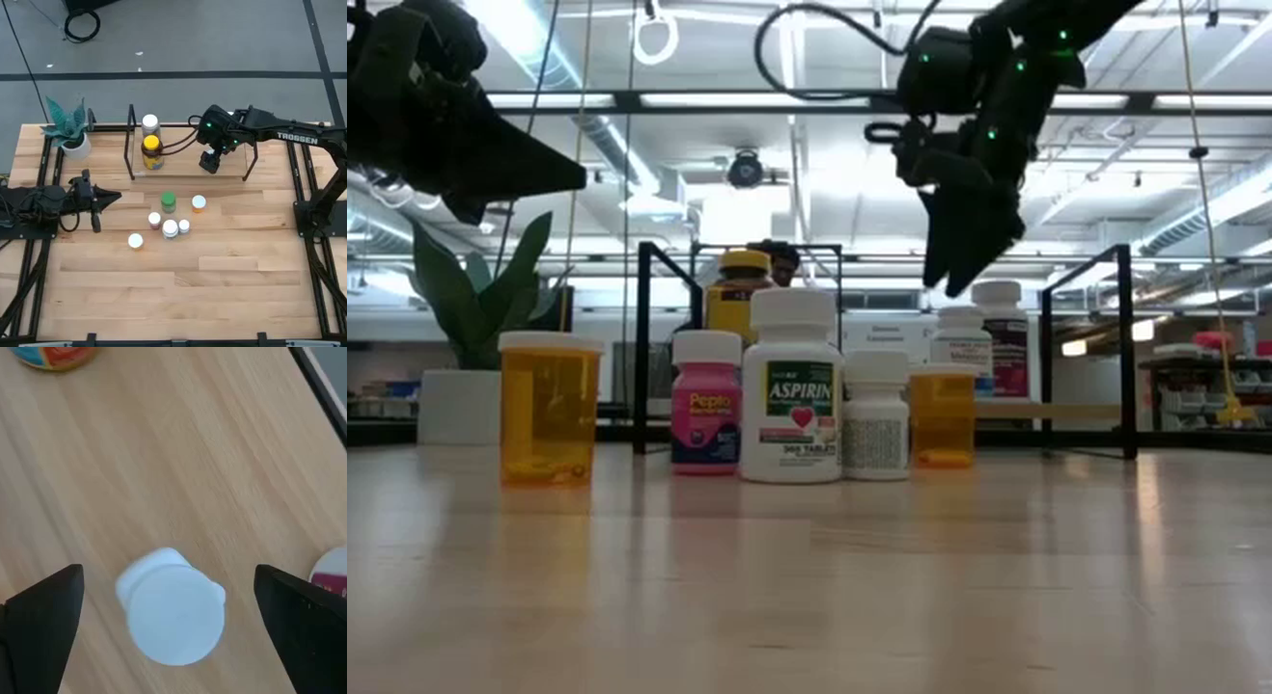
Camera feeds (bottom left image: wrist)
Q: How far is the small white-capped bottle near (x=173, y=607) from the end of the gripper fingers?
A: Looks like 1.9 cm.
